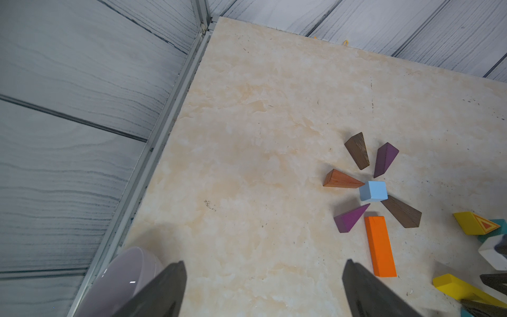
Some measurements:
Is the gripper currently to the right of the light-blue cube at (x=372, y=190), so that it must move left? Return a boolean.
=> False
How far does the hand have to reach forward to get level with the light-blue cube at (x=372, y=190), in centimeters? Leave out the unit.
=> 19.2
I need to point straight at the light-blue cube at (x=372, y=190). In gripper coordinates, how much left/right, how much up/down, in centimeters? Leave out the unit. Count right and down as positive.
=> (19.3, 8.1)
